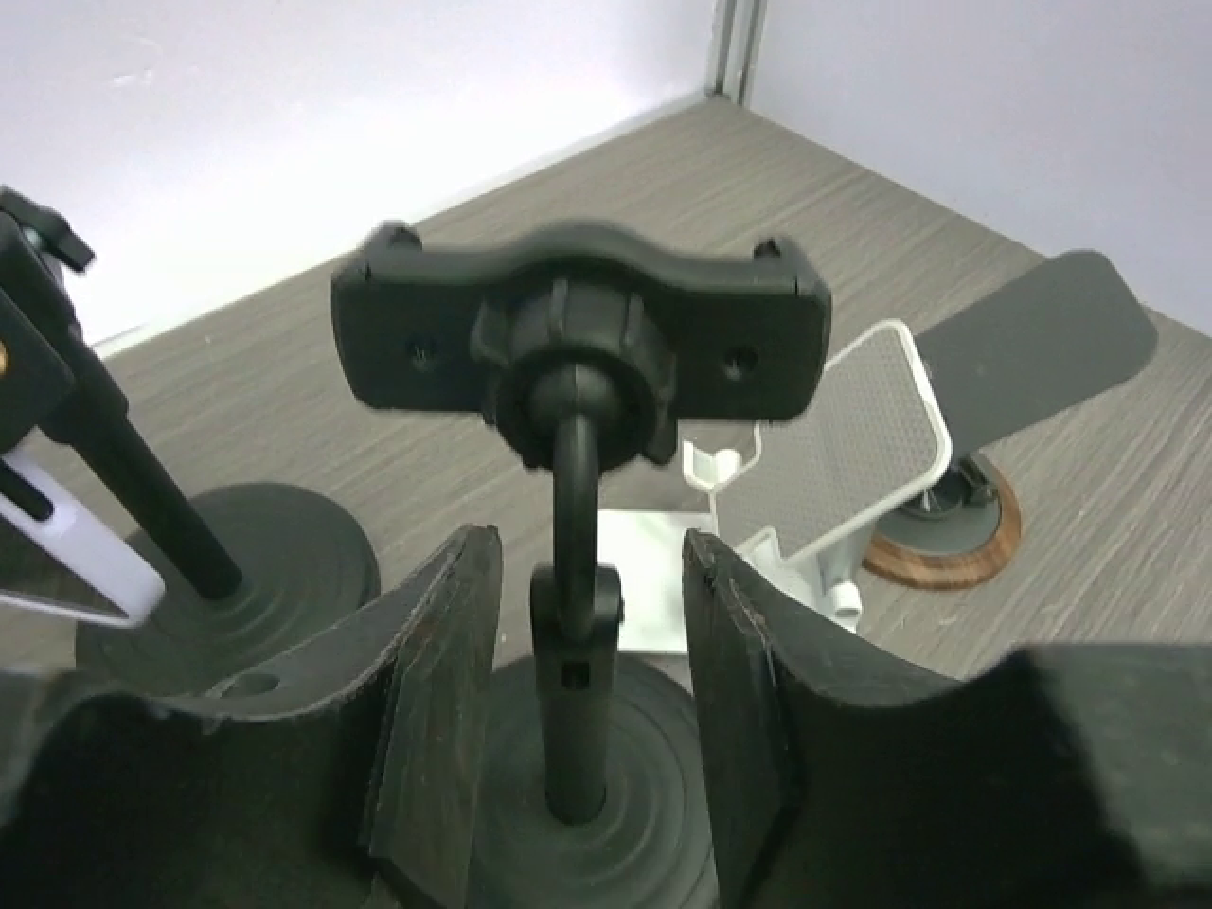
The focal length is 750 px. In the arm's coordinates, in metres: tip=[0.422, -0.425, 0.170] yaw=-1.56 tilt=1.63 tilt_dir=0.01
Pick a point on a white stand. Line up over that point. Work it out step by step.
White stand: at (798, 510)
Where the gripper would land: (591, 549)
Gap right in the image ≈ 0.067 m
Gap up in the image ≈ 0.063 m
Image right, in the arm's axes = (cos(yaw), sin(yaw)) = (cos(-1.56), sin(-1.56)) = (0.011, -1.000)
Image up, in the arm's axes = (-sin(yaw), cos(yaw)) = (1.000, 0.011)
Move = gap right × image right + gap up × image up = 0.067 × (0.011, -1.000) + 0.063 × (1.000, 0.011) = (0.064, -0.066) m
Target = tip + move = (0.422, -0.425) + (0.064, -0.066) = (0.486, -0.491) m
Distance to move = √(0.064² + (-0.066)²) = 0.092 m
Lined up already (within 0.02 m)? 0.092 ≥ 0.02, so no
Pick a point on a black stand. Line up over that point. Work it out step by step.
Black stand: at (262, 563)
Where the gripper would land: (591, 549)
Gap right in the image ≈ -0.129 m
Gap up in the image ≈ 0.080 m
Image right, in the arm's axes = (cos(yaw), sin(yaw)) = (cos(-1.56), sin(-1.56)) = (0.011, -1.000)
Image up, in the arm's axes = (-sin(yaw), cos(yaw)) = (1.000, 0.011)
Move = gap right × image right + gap up × image up = -0.129 × (0.011, -1.000) + 0.080 × (1.000, 0.011) = (0.079, 0.130) m
Target = tip + move = (0.422, -0.425) + (0.079, 0.130) = (0.501, -0.295) m
Distance to move = √(0.079² + 0.130²) = 0.152 m
Lined up already (within 0.02 m)? 0.152 ≥ 0.02, so no
